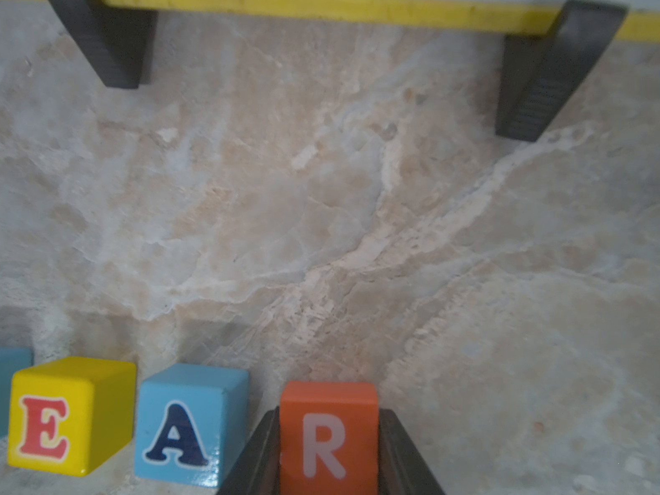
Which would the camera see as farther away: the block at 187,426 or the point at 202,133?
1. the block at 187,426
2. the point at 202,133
2
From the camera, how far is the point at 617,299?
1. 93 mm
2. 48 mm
1
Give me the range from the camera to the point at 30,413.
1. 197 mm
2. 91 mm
2
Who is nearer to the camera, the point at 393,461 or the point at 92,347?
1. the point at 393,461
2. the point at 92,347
1
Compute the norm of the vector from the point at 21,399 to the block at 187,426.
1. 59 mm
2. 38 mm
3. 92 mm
1
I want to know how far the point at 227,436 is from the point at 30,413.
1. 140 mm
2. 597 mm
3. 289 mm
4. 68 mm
4
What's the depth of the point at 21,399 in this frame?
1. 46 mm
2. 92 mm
2
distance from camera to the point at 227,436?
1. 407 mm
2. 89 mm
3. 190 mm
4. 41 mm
2
